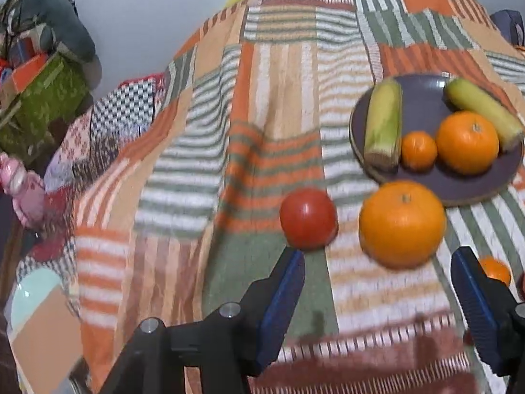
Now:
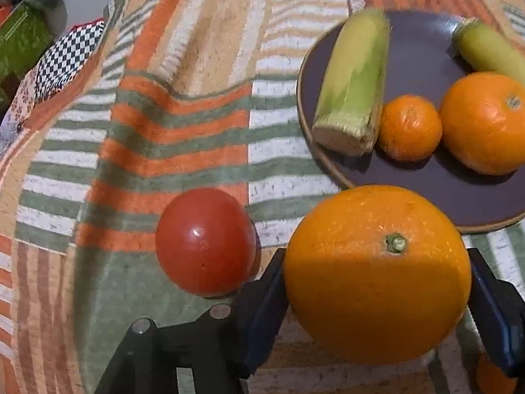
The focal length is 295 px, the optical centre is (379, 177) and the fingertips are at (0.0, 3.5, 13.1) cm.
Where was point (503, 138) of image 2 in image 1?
[472, 152]
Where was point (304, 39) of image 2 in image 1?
[346, 100]
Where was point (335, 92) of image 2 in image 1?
[374, 134]
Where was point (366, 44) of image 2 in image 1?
[388, 105]
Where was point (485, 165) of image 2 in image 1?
[464, 169]
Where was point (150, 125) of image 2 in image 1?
[255, 157]
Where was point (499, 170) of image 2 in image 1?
[473, 171]
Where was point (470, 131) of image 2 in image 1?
[453, 150]
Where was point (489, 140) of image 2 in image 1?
[464, 154]
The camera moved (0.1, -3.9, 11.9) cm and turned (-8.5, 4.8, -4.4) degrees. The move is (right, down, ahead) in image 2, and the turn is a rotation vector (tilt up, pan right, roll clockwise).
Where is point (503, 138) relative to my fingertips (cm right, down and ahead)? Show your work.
In image 1: (472, 152)
Lens distortion: small
Corrected for the turn = (472, 152) rotated by (8.5, -4.8, 4.4) degrees = (450, 115)
Parallax in x = 450 - 503 = -53 px
Pixels from centre = 450 - 379 = 71 px
Depth = (focal length × move right - pixels from centre × move ahead) / parallax = (295 × 0.1 - 71 × 11.9) / (-53) = (29.5 - 844.9) / (-53) = -815.4 / (-53) = 15.4 cm
Right of the camera ≈ 6.9 cm
Down from the camera ≈ -2.2 cm
From the fingertips = (right, down, depth) - fingertips = (6.9, -2.2, 15.4) - (0.0, 3.5, 13.1) = (6.9, -5.7, 2.3) cm
Between the fingers? no
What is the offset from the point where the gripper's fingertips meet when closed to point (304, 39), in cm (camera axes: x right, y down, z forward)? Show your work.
In image 1: (346, 100)
Lens distortion: too large to triangulate
Depth by eye ≈ 20.8 cm
Right of the camera ≈ -5.9 cm
Down from the camera ≈ -10.8 cm
From the fingertips = (right, down, depth) - fingertips = (-5.9, -10.8, 20.8) - (0.0, 3.5, 13.1) = (-5.9, -14.3, 7.7) cm
Between the fingers? no
